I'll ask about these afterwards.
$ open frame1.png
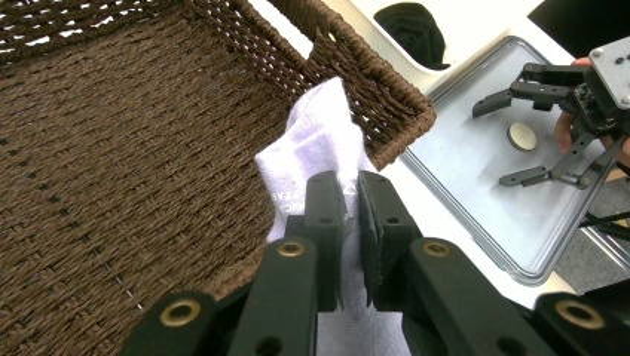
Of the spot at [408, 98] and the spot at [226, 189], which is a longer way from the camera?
The spot at [226, 189].
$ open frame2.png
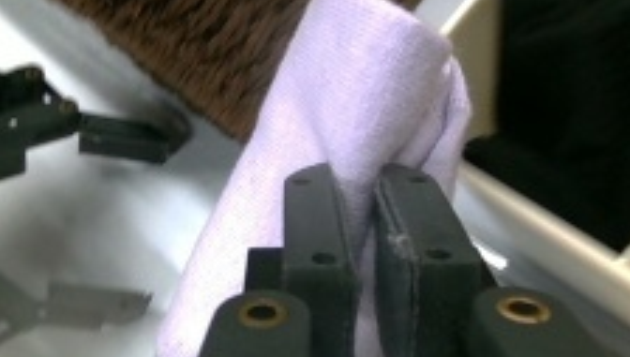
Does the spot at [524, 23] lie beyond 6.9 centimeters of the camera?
Yes.
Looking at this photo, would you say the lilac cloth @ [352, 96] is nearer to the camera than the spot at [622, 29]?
Yes.
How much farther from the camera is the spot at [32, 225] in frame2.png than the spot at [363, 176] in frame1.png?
20 centimeters.
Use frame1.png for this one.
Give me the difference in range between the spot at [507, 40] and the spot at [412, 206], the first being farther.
About 14 centimeters.
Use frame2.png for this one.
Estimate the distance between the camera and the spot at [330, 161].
About 10 centimeters.
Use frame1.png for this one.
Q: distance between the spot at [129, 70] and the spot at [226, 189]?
About 14 centimeters.
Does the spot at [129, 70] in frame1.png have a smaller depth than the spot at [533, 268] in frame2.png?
No.
